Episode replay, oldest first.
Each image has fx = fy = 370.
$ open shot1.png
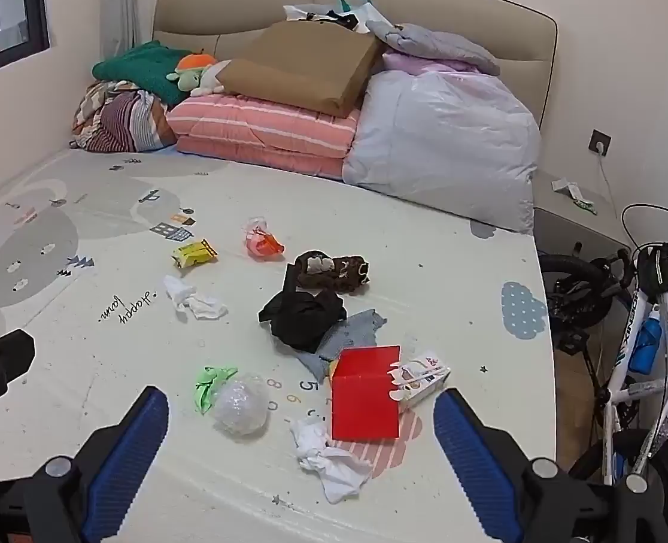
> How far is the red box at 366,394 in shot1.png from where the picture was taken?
45.3 centimeters
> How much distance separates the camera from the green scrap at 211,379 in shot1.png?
46.7 centimeters
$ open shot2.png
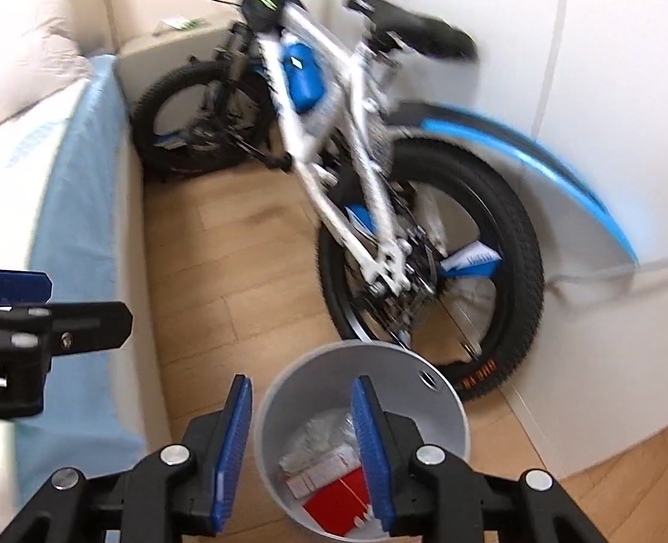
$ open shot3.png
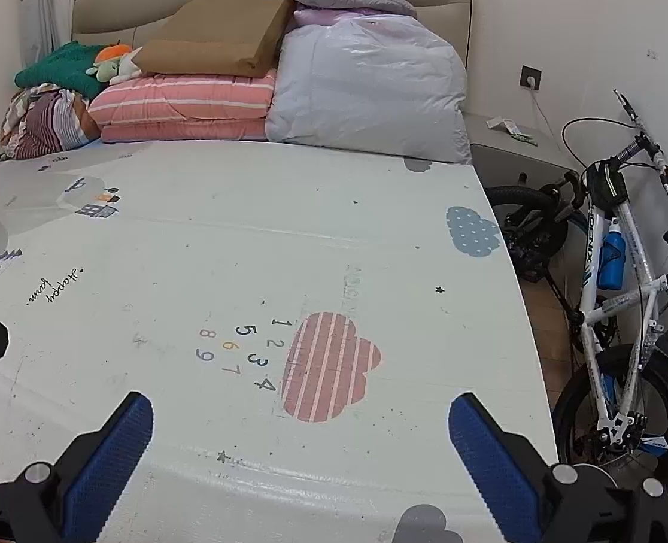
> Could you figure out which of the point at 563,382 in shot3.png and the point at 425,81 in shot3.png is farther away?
the point at 563,382 in shot3.png
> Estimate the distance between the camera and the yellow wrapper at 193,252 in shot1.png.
65.6 centimeters
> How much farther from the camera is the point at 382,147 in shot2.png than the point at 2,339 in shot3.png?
39.3 centimeters
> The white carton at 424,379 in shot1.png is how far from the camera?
48.5 centimeters
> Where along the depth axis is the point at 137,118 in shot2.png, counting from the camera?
83.2 centimeters
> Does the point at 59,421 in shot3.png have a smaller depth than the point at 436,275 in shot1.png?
yes
